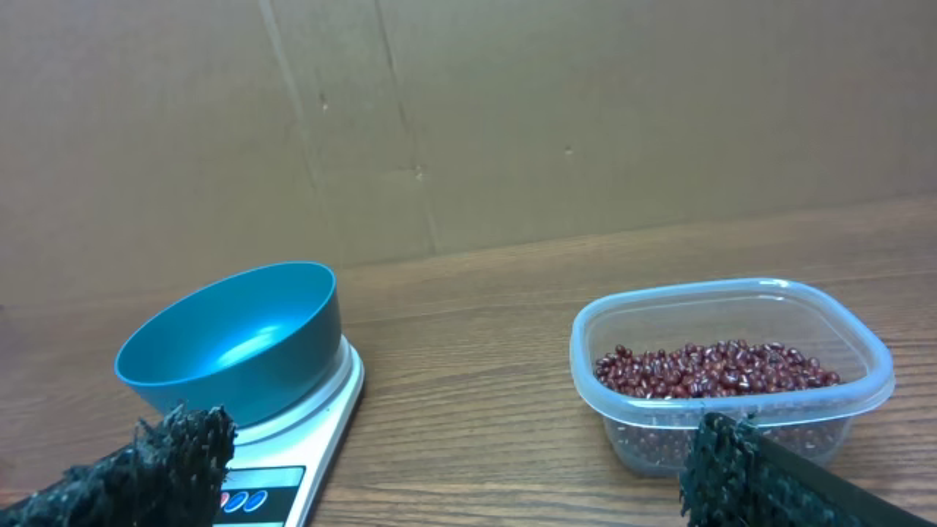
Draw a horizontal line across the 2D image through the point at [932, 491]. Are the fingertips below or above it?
Above.
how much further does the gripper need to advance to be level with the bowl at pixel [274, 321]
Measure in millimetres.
Approximately 310 millimeters.
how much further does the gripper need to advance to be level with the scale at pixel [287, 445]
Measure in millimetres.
Approximately 182 millimeters.
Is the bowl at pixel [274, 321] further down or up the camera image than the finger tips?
Up.
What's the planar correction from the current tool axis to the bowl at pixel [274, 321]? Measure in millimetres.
Left: 181 millimeters, then down: 166 millimeters.
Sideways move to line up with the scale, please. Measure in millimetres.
Left: 129 millimeters.
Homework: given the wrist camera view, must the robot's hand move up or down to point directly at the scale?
Down.
